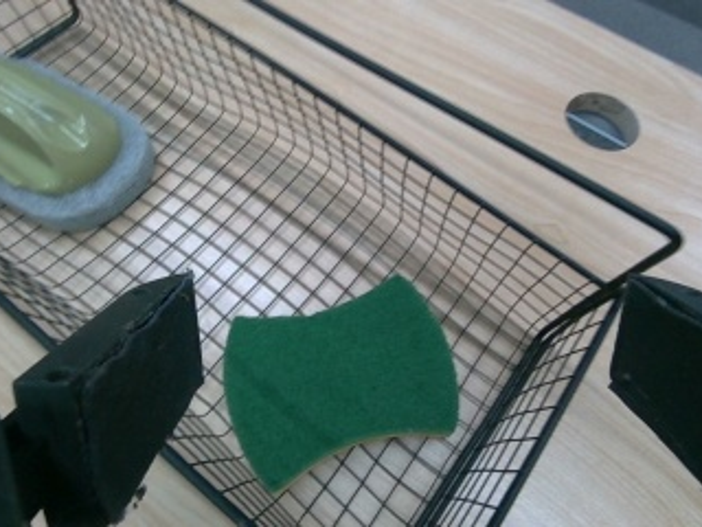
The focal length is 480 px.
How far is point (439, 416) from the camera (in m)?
0.205
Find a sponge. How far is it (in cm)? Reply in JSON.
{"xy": [77, 209], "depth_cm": 24.4}
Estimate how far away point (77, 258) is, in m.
0.253
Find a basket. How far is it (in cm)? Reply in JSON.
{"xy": [292, 207], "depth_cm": 27.5}
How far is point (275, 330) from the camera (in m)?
0.217
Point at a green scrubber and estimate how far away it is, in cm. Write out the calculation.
Location: (341, 376)
Opposite edges: (232, 413), (444, 342)
Size in the image = sqrt((444 - 232)^2 + (413 - 342)^2) = 224 px
Actual size: about 9.8 cm
Depth = focal length * actual size / size in the image = 480 * 9.8 / 224 = 21.0 cm
